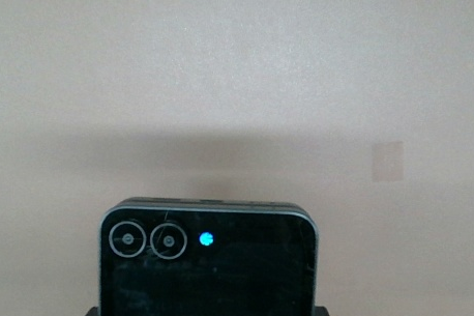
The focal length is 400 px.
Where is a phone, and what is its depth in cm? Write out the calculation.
Position in the image: (205, 310)
Edges: (99, 306), (313, 306)
Span in the image = 313 - 99 = 214 px
Actual span ≈ 7.3 cm
Distance = focal length × actual span / span in the image = 400 × 7.3 / 214 = 13.6 cm
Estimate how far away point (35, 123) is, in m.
0.29
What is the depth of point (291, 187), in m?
0.30
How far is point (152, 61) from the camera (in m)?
0.28
